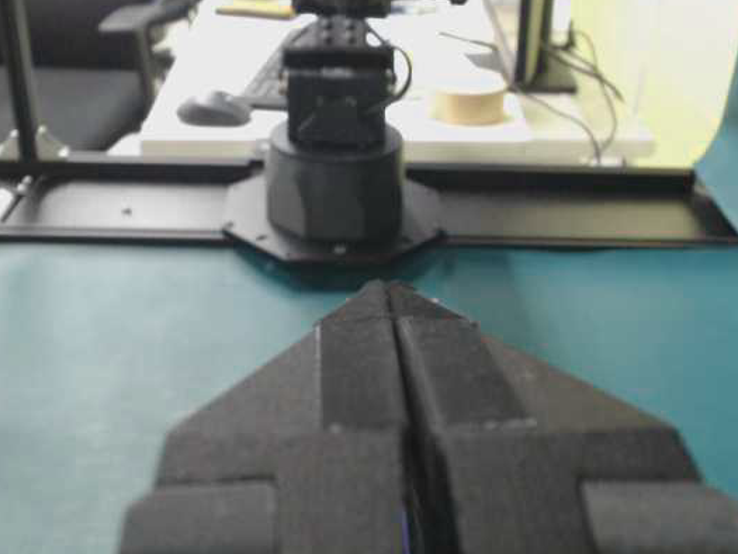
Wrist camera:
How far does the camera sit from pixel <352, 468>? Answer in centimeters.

8.4cm.

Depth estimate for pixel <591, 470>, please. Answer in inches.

3.2in.

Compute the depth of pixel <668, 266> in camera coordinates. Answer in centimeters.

73.8cm.

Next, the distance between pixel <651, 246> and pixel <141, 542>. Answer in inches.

28.9in.

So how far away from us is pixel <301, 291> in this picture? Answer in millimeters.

692mm.

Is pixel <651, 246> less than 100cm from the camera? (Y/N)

Y.

